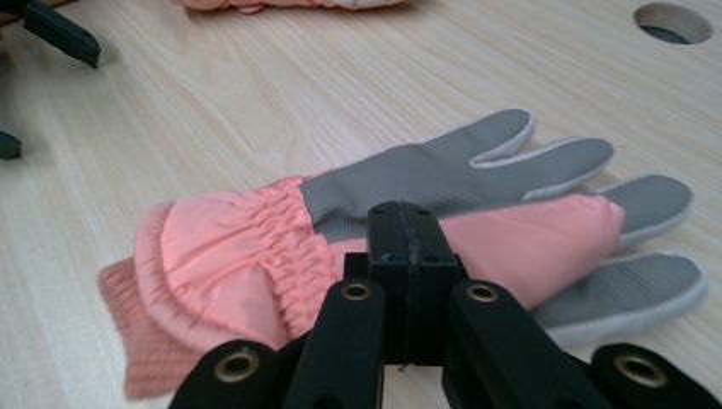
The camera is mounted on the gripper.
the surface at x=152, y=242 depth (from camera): 13.1 centimeters
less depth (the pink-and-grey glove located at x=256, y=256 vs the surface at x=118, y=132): the pink-and-grey glove located at x=256, y=256
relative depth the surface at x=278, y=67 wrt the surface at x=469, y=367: 18.4 centimeters
